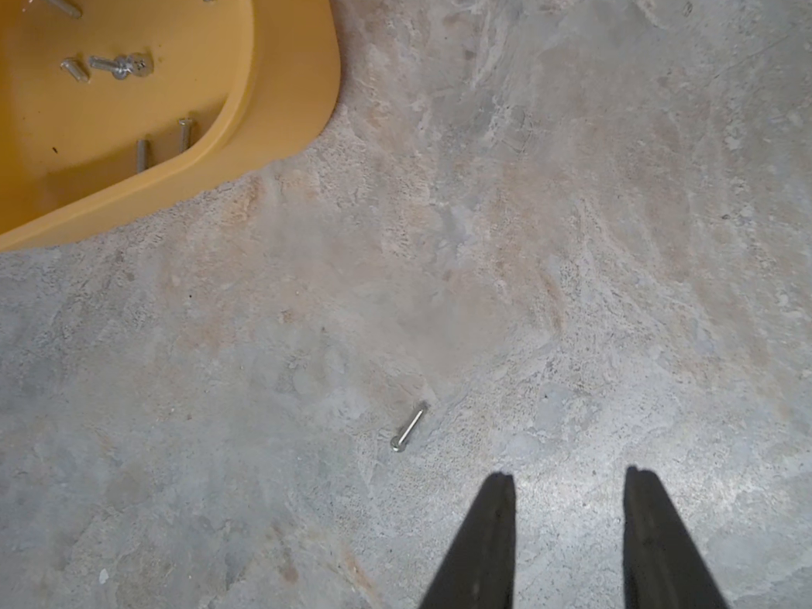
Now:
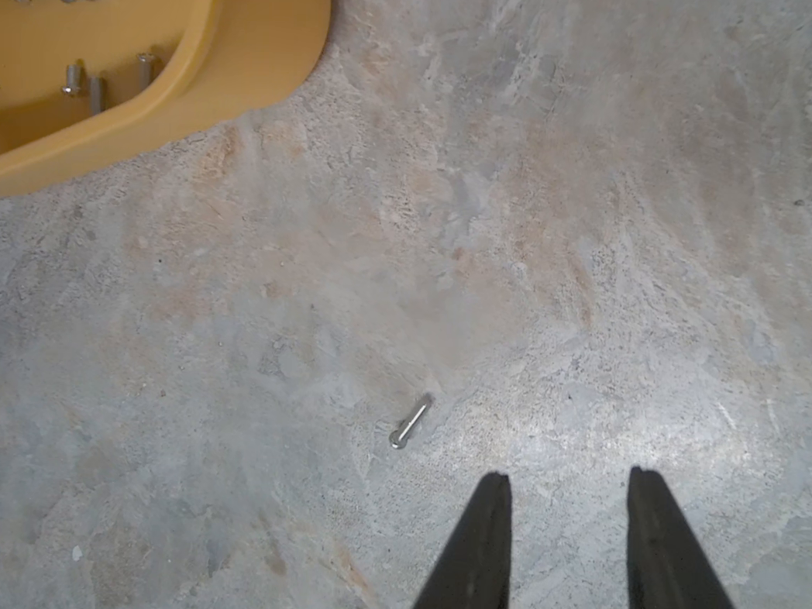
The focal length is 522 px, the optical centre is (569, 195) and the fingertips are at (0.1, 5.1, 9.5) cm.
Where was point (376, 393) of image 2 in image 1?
[379, 403]
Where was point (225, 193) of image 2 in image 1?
[249, 233]
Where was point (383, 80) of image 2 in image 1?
[383, 132]
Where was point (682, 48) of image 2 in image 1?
[625, 96]
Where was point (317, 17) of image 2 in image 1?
[330, 82]
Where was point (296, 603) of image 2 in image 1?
[306, 608]
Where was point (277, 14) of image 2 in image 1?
[299, 79]
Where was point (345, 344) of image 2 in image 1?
[351, 361]
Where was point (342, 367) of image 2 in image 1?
[349, 382]
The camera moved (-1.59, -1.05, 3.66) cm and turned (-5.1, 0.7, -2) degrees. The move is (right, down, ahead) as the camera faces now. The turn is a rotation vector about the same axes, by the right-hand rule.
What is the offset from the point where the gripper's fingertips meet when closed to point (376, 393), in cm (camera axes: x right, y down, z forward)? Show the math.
Same point in image 1: (379, 403)
Lens distortion: small
With the camera's turn undone = (379, 403) rotated by (5.1, -0.7, 2) degrees = (371, 345)
Shift in y = 345 - 393 = -48 px
Pixels from centre = 345 - 195 = 150 px
Depth = (focal length * move down - pixels from centre * move ahead) / shift = (522 * (-1.05) - 150 * 3.66) / (-48) = (-548.1 - 549) / (-48) = -1097.1 / (-48) = 22.9 cm
Right of the camera ~ -8.4 cm
Down from the camera ~ 8.0 cm
From the fingertips = (right, down, depth) - fingertips = (-8.4, 8.0, 22.9) - (0.1, 5.1, 9.5) = (-8.5, 2.9, 13.4) cm
If I closed now, would that point be between the fingertips? no
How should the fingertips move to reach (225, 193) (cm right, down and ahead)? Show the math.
Same point in image 1: (249, 233)
Lens distortion: small, but non-square pixels can throw off triangulation
Depth by eye ~ 23.8 cm
Right of the camera = (x - centre x) * depth / focal length = (225 - 569) * 23.8 / 522 = -15.7 cm
Down from the camera = (y - centre y) * depth / focal length = (193 - 195) * 23.8 / 522 = -0.1 cm
From the fingertips = (right, down, depth) - fingertips = (-15.7, -0.1, 23.8) - (0.1, 5.1, 9.5) = (-15.8, -5.2, 14.3) cm
If I closed now, would that point be between the fingertips? no
